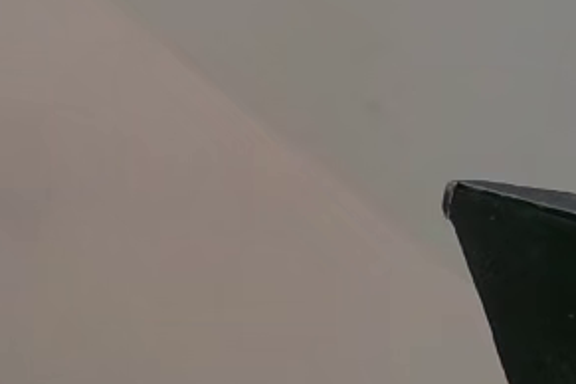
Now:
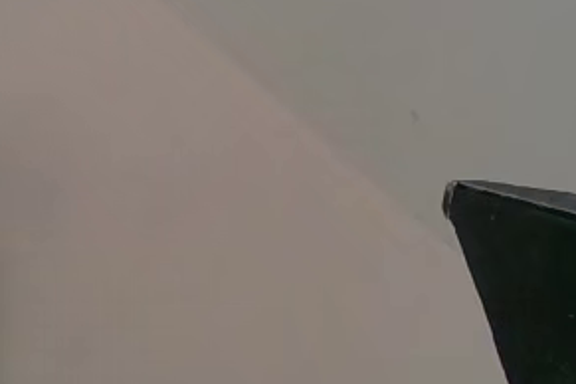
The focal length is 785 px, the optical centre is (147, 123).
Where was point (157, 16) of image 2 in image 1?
out of view
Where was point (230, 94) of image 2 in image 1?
[184, 70]
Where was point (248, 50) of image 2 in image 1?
[201, 29]
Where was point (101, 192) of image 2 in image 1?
[54, 168]
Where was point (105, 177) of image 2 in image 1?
[58, 152]
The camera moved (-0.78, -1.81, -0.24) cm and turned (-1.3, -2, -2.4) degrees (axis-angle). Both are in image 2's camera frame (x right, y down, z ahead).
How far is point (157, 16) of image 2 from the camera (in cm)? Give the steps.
In image 1: out of view, so can't triangulate
Estimated depth: about 38.5 cm
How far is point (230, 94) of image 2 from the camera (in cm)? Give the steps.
In image 1: (184, 70)
Lens distortion: small
With the camera's turn undone = (184, 70) rotated by (1.3, 2, 2.4) degrees = (214, 54)
Parallax in y = 54 - 94 = -40 px
Pixels from centre = 54 - 123 = -69 px
Depth = (focal length * move down - pixels from centre * move ahead) / parallax = (785 * (-1.81) - (-69) * (-0.24)) / (-40) = (-1420.85 - 16.56) / (-40) = -1437.41 / (-40) = 35.9 cm
